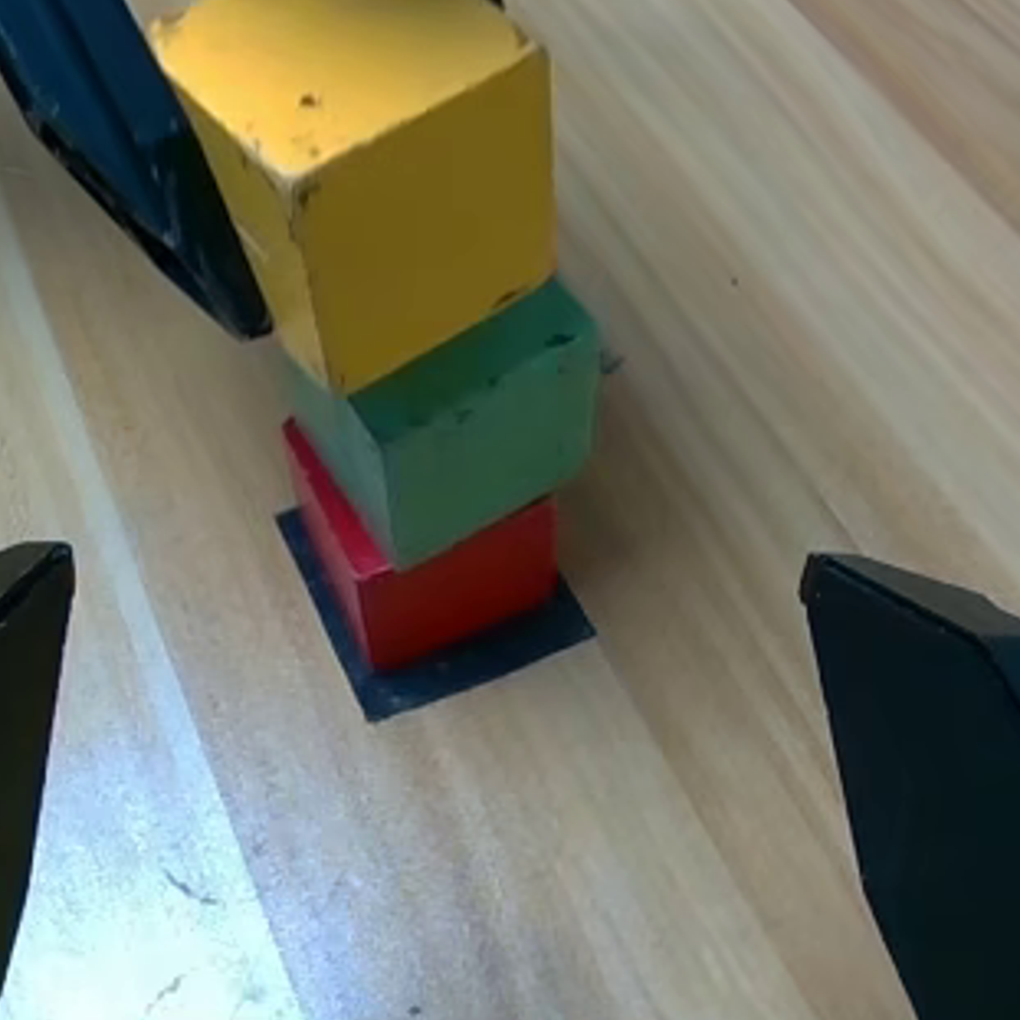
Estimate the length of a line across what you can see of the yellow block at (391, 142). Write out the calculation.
Actual size: about 4.4 cm
Opposite edges: (230, 213), (549, 75)
Apparent size = sqrt((549 - 230)^2 + (213 - 75)^2) = 348 px
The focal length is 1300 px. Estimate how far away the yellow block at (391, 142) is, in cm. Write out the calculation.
Distance = focal length * actual size / apparent size = 1300 * 4.4 / 348 = 16.4 cm
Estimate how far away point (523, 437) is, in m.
0.211
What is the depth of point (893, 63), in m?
0.336
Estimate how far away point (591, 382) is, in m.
0.209
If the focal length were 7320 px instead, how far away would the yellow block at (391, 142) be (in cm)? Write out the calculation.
Distance = focal length * actual size / apparent size = 7320 * 4.4 / 348 = 92.6 cm
